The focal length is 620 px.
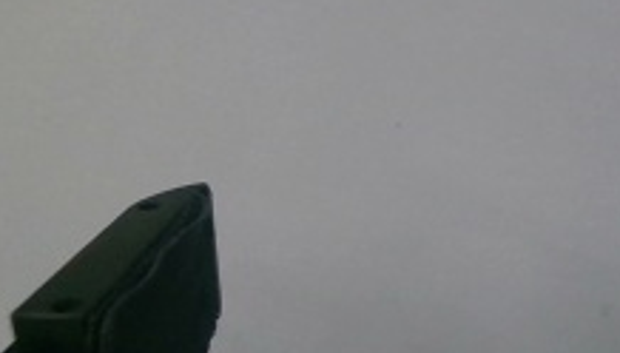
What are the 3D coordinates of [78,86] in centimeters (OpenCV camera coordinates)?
(-8.2, -3.2, 23.7)

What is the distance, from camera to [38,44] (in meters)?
0.263

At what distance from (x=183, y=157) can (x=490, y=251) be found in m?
0.100

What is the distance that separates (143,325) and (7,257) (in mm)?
129

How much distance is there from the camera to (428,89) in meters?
0.199

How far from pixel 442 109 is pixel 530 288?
69 millimetres

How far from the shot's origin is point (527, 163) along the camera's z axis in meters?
0.170

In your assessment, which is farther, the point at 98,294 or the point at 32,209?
the point at 32,209

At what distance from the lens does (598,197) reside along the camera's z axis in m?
0.157

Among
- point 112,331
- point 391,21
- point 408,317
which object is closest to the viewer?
point 112,331

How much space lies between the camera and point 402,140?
186 millimetres

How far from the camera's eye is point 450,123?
7.33 inches

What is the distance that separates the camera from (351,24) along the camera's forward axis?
9.13 inches

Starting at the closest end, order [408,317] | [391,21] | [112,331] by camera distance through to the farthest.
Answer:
1. [112,331]
2. [408,317]
3. [391,21]

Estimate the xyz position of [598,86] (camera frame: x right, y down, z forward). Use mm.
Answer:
(91, -28, 185)

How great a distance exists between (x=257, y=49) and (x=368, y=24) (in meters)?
0.042

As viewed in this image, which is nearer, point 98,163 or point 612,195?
point 612,195

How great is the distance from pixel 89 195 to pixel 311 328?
0.285 feet

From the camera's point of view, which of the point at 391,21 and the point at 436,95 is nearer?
the point at 436,95

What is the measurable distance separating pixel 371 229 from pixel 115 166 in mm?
87

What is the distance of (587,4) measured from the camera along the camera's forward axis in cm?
21.4

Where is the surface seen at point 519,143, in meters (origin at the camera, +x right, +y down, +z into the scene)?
(0.061, -0.010, 0.175)

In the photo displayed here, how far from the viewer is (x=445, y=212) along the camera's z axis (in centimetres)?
16.5
